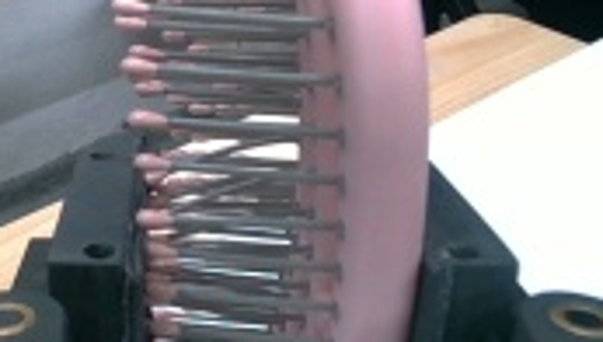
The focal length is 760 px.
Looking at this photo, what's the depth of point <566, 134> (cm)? 42.1 centimetres or so.
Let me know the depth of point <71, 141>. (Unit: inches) Maybe 59.5 inches.
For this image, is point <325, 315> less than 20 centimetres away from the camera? yep
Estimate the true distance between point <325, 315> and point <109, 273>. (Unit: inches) Roughly 0.9 inches.
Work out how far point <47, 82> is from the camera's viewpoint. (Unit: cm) Estimated at 169.6 centimetres.
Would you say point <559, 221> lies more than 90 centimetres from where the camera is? nope
